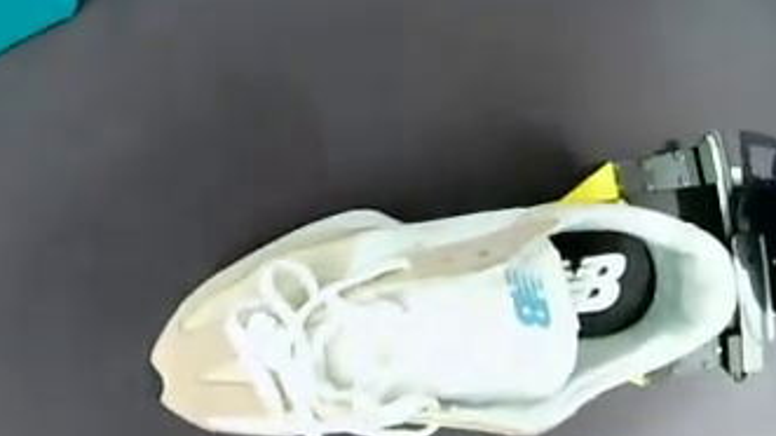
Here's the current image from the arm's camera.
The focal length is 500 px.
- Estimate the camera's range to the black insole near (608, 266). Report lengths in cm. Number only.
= 24.8
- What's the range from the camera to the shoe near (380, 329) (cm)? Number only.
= 19.3
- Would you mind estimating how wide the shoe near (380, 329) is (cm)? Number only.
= 8.9
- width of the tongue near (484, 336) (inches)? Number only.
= 2.0
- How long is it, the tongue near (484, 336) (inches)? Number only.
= 3.9
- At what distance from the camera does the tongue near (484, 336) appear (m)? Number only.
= 0.191
